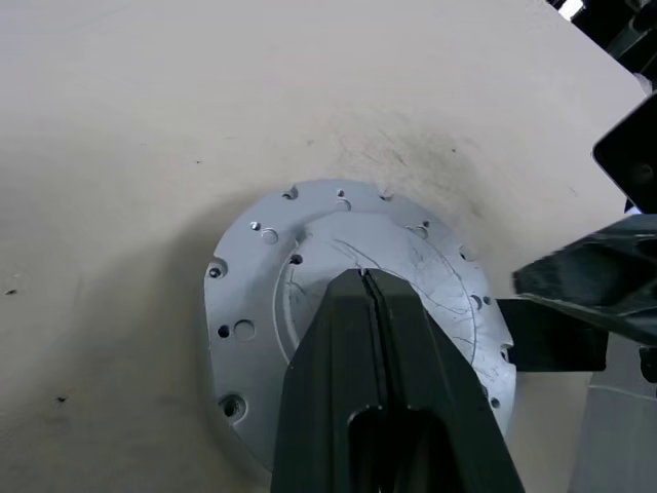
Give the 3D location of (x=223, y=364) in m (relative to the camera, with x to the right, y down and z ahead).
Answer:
(-0.023, 0.025, 0.088)

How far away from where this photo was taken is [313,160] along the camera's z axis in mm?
176

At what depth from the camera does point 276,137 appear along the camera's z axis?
0.174 meters

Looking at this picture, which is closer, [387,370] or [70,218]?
[387,370]

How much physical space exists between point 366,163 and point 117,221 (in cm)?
10.9

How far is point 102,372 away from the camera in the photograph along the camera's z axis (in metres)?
0.105

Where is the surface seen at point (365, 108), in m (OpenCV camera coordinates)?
(0.019, -0.072, 0.208)

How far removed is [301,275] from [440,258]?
4.7 cm

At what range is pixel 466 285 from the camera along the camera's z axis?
12.4cm

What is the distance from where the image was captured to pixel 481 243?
19.5cm

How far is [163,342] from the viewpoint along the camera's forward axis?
11.5 cm

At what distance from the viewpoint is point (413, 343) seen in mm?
65

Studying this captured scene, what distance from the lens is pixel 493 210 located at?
212mm

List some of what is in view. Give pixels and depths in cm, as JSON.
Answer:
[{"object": "lid", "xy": [307, 278], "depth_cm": 10.3}]

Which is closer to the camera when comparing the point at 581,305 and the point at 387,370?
the point at 387,370

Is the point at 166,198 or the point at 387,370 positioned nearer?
the point at 387,370

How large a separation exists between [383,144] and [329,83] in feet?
0.141

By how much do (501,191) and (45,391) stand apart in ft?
0.711
